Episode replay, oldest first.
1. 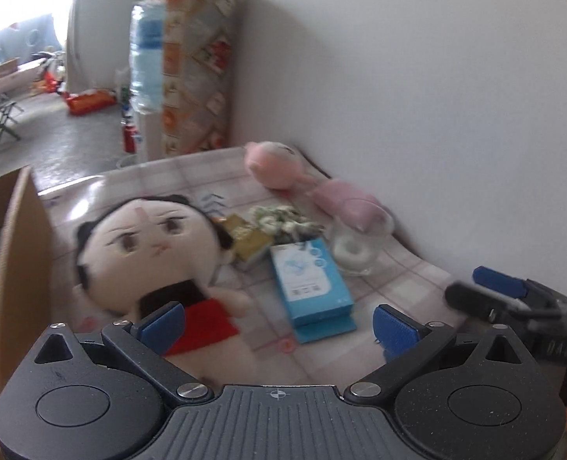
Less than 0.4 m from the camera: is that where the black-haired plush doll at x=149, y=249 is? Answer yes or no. yes
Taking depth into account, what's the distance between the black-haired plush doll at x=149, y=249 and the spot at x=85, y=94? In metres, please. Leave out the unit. 2.216
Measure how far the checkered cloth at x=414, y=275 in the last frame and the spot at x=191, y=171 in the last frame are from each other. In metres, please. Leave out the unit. 0.387
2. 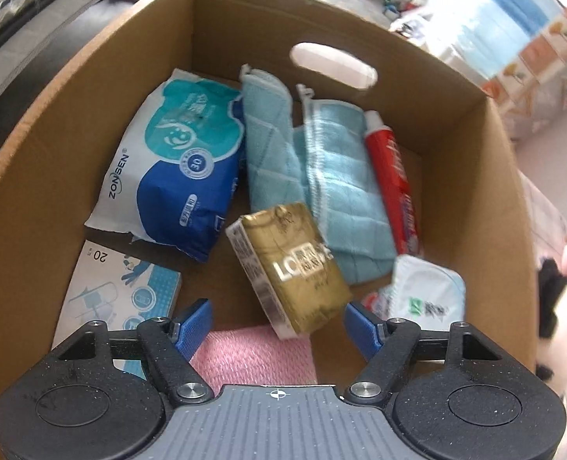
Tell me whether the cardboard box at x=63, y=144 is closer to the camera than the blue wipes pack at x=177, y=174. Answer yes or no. yes
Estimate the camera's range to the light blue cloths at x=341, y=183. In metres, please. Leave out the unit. 0.215
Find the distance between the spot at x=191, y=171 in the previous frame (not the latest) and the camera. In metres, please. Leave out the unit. 0.480
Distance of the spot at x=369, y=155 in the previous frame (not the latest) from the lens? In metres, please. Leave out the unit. 0.461
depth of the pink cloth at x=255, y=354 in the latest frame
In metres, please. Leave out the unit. 0.149
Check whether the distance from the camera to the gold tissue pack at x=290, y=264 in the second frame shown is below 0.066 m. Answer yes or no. no
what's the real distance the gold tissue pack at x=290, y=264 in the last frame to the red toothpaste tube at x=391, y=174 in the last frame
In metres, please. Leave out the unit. 0.130
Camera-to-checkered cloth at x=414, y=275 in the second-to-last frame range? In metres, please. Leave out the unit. 0.355
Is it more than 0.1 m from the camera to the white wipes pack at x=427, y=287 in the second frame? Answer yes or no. yes
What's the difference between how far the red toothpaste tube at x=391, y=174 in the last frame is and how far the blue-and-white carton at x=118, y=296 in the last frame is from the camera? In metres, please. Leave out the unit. 0.082
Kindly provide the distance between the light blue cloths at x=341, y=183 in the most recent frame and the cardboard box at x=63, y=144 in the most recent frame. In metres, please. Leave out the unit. 0.183
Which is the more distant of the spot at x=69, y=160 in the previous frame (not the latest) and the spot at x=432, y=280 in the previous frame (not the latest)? spot at x=69, y=160 in the previous frame (not the latest)
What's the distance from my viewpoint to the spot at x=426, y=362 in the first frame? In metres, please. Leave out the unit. 0.067
